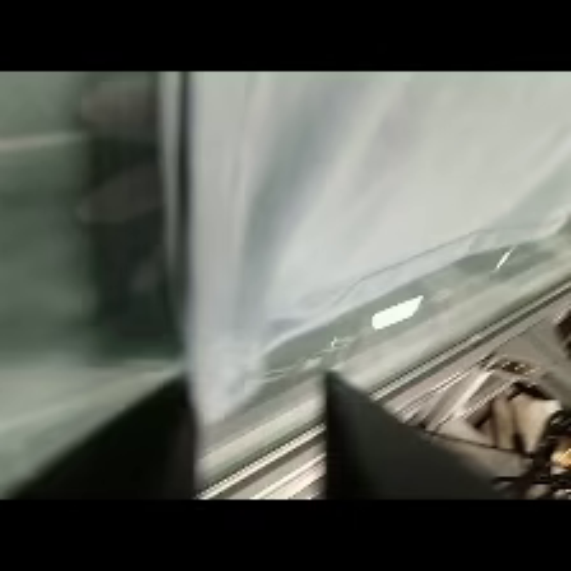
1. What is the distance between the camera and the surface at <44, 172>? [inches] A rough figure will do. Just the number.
4
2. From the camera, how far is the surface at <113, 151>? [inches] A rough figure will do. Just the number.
4
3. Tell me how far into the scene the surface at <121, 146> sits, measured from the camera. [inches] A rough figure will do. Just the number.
4
